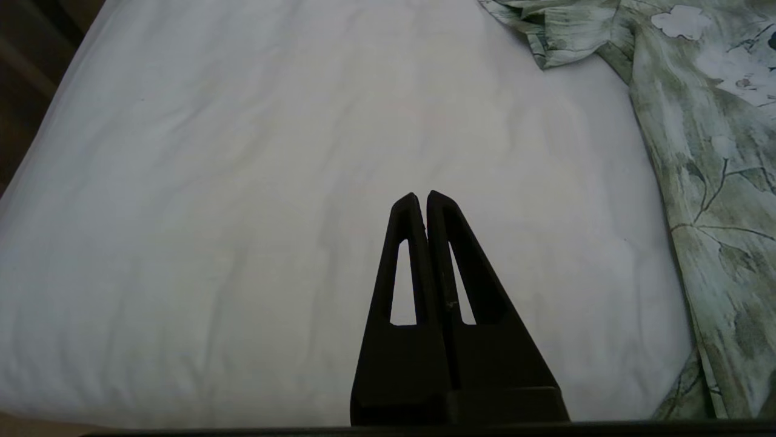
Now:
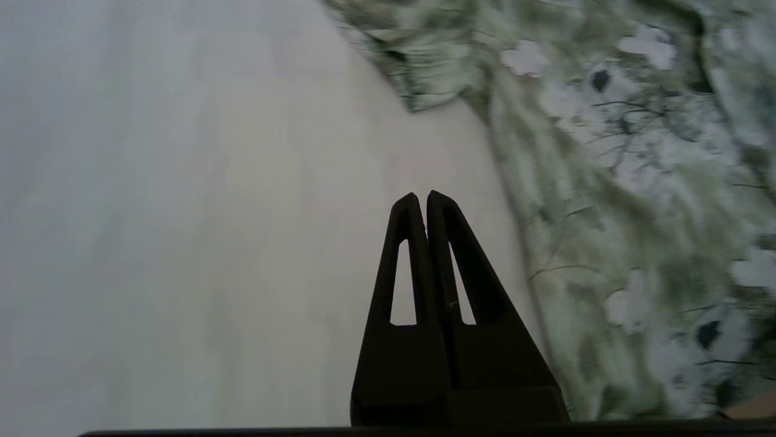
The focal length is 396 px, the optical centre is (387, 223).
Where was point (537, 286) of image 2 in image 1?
[678, 240]
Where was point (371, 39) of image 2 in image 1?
[509, 9]
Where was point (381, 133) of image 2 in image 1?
[509, 86]
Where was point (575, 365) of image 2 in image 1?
[728, 333]
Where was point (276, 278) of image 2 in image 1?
[390, 195]
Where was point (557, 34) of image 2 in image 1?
[725, 1]
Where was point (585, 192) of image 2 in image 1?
[753, 151]
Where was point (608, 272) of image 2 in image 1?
out of view
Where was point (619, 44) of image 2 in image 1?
out of view
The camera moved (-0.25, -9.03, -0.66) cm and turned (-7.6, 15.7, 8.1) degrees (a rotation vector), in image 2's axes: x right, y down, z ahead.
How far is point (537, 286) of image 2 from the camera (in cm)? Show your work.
In image 1: (678, 240)
Lens distortion: small
Corrected for the turn = (678, 240) rotated by (7.6, -15.7, -8.1) degrees = (534, 160)
Parallax in y = 160 - 286 = -126 px
Pixels from centre = 160 - 223 = -63 px
Depth = (focal length * move down - pixels from centre * move ahead) / parallax = (396 * (-9.03) - (-63) * (-0.66)) / (-126) = (-3575.88 - 41.58) / (-126) = -3617.46 / (-126) = 28.7 cm
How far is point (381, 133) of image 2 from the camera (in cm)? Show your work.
In image 1: (509, 86)
Lens distortion: small
Corrected for the turn = (509, 86) rotated by (7.6, -15.7, -8.1) degrees = (376, 22)
Parallax in y = 22 - 133 = -111 px
Pixels from centre = 22 - 223 = -201 px
Depth = (focal length * move down - pixels from centre * move ahead) / parallax = (396 * (-9.03) - (-201) * (-0.66)) / (-111) = (-3575.88 - 132.66) / (-111) = -3708.54 / (-111) = 33.4 cm
